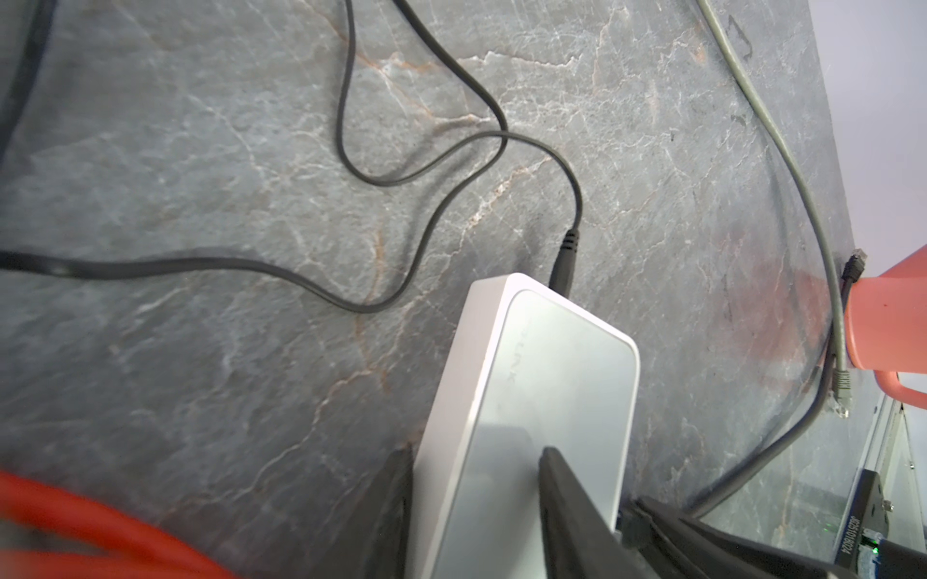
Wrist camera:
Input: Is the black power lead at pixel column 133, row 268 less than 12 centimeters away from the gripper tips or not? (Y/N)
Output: Y.
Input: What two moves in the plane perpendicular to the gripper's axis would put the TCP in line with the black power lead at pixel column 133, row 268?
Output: 7.4 centimeters to the left, then 5.8 centimeters up.
